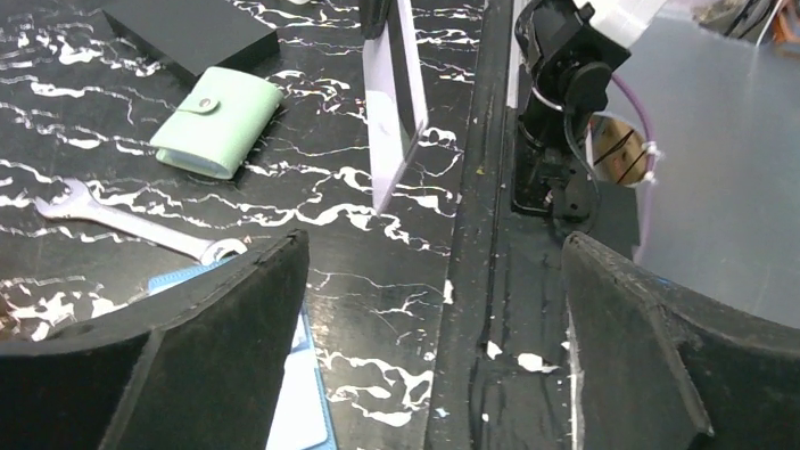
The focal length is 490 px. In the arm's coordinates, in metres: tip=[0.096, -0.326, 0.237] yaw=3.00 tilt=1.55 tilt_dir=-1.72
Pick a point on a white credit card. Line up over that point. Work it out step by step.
White credit card: at (392, 59)
Where the gripper would land: (403, 418)
Gap right in the picture: about -0.017 m
Gap up in the picture: about 0.056 m
Picture right, in the arm's axes = (cos(yaw), sin(yaw)) = (cos(3.00), sin(3.00)) = (-0.990, 0.141)
Picture up, in the arm's axes = (-sin(yaw), cos(yaw)) = (-0.141, -0.990)
Move = gap right * picture right + gap up * picture up = -0.017 * (-0.990, 0.141) + 0.056 * (-0.141, -0.990) = (0.009, -0.058) m
Goal = tip + move = (0.096, -0.326) + (0.009, -0.058) = (0.105, -0.384) m
Length of the move = sqrt(0.009^2 + (-0.058)^2) = 0.059 m
Lined up before the move (within 0.02 m)? 0.059 >= 0.02, so no
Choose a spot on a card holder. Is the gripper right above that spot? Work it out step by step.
Card holder: at (204, 139)
Where the gripper would land: (403, 418)
Gap right in the picture: about -0.180 m
Gap up in the picture: about 0.207 m
Picture right, in the arm's axes = (cos(yaw), sin(yaw)) = (cos(3.00), sin(3.00)) = (-0.990, 0.141)
Picture up, in the arm's axes = (-sin(yaw), cos(yaw)) = (-0.141, -0.990)
Move = gap right * picture right + gap up * picture up = -0.180 * (-0.990, 0.141) + 0.207 * (-0.141, -0.990) = (0.149, -0.230) m
Goal = tip + move = (0.096, -0.326) + (0.149, -0.230) = (0.245, -0.556) m
Length of the move = sqrt(0.149^2 + (-0.230)^2) = 0.274 m
Lined up (within 0.02 m)? 0.274 >= 0.02, so no
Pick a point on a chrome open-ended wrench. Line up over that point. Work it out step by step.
Chrome open-ended wrench: at (76, 207)
Where the gripper would land: (403, 418)
Gap right in the picture: about -0.272 m
Gap up in the picture: about 0.149 m
Picture right, in the arm's axes = (cos(yaw), sin(yaw)) = (cos(3.00), sin(3.00)) = (-0.990, 0.141)
Picture up, in the arm's axes = (-sin(yaw), cos(yaw)) = (-0.141, -0.990)
Move = gap right * picture right + gap up * picture up = -0.272 * (-0.990, 0.141) + 0.149 * (-0.141, -0.990) = (0.248, -0.186) m
Goal = tip + move = (0.096, -0.326) + (0.248, -0.186) = (0.344, -0.512) m
Length of the move = sqrt(0.248^2 + (-0.186)^2) = 0.310 m
Lined up before the move (within 0.02 m)? 0.310 >= 0.02, so no
